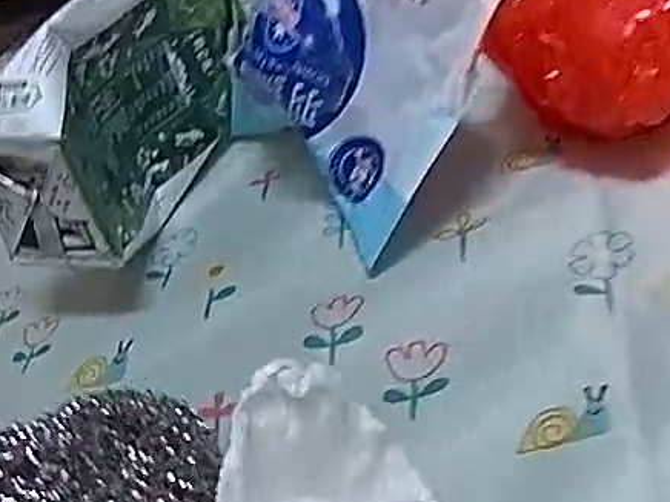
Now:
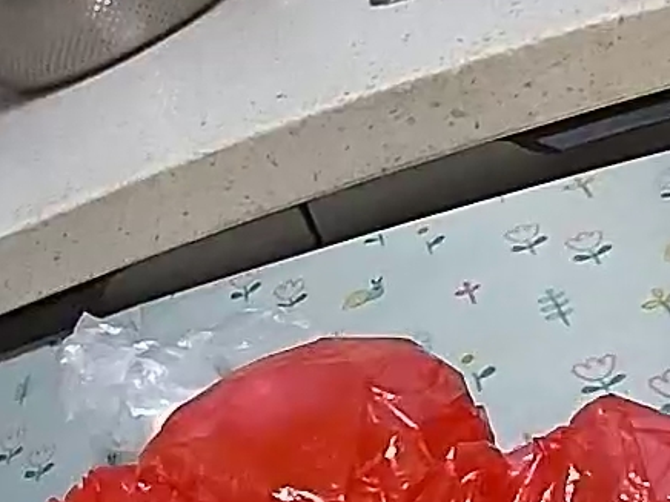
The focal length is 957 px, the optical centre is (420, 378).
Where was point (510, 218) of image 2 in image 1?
out of view
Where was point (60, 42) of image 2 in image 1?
out of view
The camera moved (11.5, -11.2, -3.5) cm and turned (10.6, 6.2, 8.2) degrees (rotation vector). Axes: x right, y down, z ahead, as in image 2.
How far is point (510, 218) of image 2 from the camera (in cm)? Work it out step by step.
Match in image 1: out of view, so can't triangulate
Depth: about 41.2 cm
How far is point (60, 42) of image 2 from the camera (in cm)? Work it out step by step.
Match in image 1: out of view, so can't triangulate
Depth: about 56.1 cm
